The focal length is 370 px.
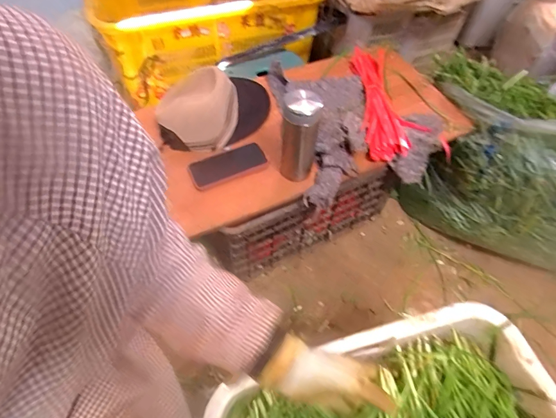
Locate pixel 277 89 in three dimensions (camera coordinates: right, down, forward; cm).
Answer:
(-0.1, -30.5, 95.3)

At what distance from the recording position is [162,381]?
537 mm

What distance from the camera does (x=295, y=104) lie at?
0.651 metres

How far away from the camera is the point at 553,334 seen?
3.099 ft

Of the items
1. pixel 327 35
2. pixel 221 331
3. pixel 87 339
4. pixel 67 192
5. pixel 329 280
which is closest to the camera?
pixel 67 192

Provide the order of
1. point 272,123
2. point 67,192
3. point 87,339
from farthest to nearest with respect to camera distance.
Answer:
point 272,123
point 87,339
point 67,192

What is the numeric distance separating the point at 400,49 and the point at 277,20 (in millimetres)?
439

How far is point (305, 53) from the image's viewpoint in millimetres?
1167

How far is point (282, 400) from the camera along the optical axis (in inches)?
19.49

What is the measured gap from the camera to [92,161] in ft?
0.683

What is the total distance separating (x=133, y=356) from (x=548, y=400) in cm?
57.3

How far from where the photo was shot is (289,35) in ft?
3.601

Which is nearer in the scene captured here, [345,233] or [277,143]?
[277,143]

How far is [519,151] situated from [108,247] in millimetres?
913

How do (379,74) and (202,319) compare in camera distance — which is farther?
(379,74)

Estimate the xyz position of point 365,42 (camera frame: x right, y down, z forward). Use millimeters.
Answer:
(278, -526, 1185)

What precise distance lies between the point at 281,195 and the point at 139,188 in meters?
0.526

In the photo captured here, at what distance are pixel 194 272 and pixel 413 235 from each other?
0.804m

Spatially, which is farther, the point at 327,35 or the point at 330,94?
the point at 327,35

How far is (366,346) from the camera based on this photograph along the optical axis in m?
0.573

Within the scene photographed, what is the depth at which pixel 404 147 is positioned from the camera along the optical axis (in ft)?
2.741

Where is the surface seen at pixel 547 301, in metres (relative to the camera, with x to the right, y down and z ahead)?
(0.707, 0.241, 0.979)

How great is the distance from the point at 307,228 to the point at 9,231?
2.496ft
